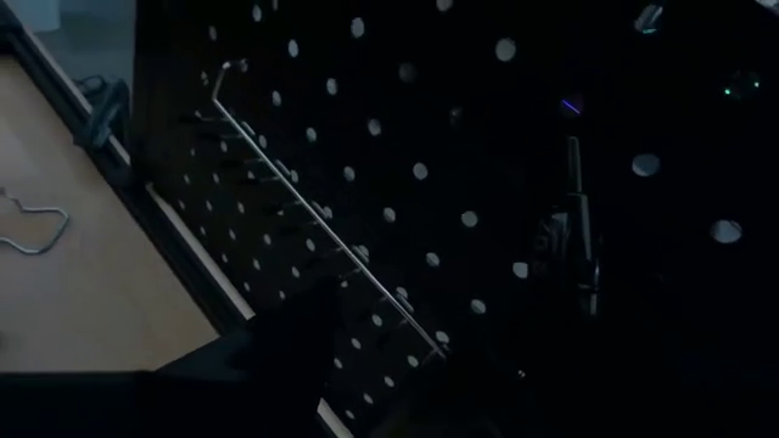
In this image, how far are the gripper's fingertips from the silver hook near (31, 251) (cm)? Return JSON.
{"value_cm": 37.2}
